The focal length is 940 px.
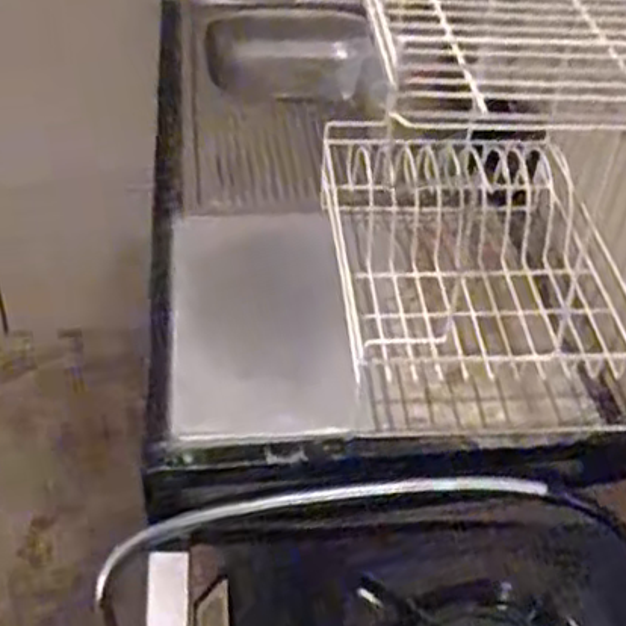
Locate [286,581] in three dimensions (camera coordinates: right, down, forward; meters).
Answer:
(-0.022, 0.227, 0.818)

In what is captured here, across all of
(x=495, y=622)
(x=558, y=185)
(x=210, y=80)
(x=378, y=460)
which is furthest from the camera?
(x=210, y=80)

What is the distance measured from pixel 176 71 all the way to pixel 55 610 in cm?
106.8

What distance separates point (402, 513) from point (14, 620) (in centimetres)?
113.4

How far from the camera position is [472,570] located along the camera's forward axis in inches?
31.05

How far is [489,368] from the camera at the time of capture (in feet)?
3.12

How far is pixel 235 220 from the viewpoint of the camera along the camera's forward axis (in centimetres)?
124.7

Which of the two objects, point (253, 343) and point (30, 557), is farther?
point (30, 557)

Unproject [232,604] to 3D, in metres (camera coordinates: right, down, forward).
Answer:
(-0.068, 0.245, 0.819)

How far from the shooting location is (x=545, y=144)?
115.0 centimetres

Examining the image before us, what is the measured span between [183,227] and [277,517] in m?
0.45

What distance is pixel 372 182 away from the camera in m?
1.20

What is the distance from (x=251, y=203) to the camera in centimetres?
124.5

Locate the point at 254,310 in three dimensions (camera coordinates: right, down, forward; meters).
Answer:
(-0.080, -0.004, 1.299)

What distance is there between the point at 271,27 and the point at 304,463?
1.19 meters

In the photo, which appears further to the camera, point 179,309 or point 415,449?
point 179,309

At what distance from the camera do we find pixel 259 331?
4.292 feet

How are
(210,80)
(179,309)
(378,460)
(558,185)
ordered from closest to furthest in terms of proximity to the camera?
(378,460) < (558,185) < (179,309) < (210,80)

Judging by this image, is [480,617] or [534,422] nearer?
[480,617]

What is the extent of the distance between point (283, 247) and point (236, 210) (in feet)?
0.27

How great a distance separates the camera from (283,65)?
186.6 centimetres

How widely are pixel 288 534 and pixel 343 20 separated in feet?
3.78

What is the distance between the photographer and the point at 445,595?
0.79m
